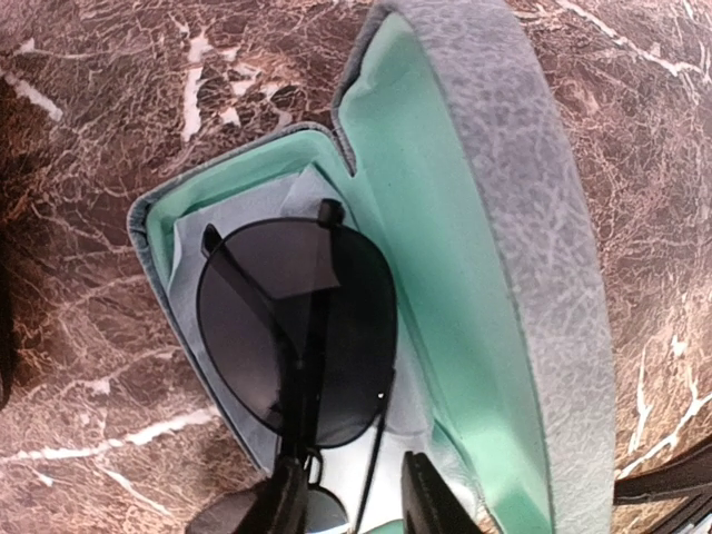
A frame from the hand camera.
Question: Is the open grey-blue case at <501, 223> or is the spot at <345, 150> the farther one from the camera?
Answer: the spot at <345, 150>

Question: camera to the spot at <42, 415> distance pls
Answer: 11.7 cm

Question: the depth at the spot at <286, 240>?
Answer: 10.3 cm

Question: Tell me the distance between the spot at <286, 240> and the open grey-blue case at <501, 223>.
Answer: 7.0 cm

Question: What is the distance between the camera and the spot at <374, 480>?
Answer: 12.9 cm

